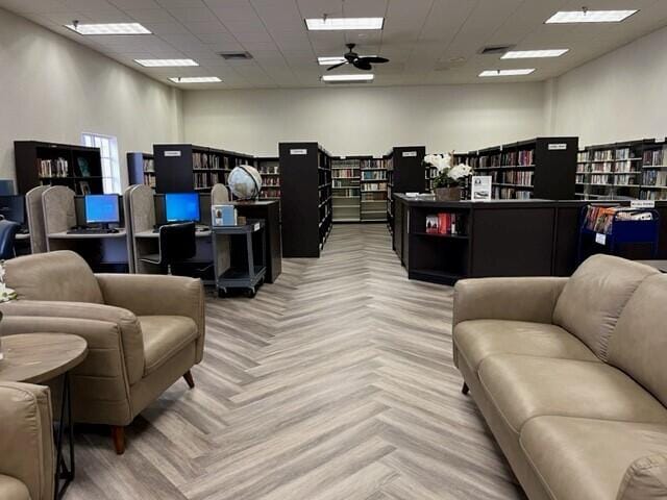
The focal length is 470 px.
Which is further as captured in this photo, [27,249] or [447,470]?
[27,249]

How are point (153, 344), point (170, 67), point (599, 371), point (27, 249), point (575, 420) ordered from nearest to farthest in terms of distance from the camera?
point (575, 420) → point (599, 371) → point (153, 344) → point (27, 249) → point (170, 67)

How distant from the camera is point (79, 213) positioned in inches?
215

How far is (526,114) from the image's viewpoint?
1257 cm

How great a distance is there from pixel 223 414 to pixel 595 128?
10181 millimetres

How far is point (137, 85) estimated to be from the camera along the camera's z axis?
1022 centimetres

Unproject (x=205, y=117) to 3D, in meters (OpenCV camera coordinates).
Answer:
(-3.52, -3.66, 12.89)

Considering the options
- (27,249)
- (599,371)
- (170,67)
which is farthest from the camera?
(170,67)

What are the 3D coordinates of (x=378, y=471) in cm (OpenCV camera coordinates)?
(21, 102, 216)

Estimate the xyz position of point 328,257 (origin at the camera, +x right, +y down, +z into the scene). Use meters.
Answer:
(-0.08, 0.13, 7.82)

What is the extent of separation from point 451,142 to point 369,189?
8.45ft

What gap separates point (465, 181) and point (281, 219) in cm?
442

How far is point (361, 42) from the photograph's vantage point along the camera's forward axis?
837 cm

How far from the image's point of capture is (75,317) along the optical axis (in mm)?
2244

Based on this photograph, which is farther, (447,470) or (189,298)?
(189,298)

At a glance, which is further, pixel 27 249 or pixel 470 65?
pixel 470 65

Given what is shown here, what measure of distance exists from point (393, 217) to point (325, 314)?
4.67m

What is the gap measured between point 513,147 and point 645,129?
7.05ft

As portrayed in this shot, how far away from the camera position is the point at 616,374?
78.5 inches

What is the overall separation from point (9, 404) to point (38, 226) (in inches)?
172

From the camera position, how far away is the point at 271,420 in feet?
8.65

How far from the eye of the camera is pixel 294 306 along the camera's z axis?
4.96 m

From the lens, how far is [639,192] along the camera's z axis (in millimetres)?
7840
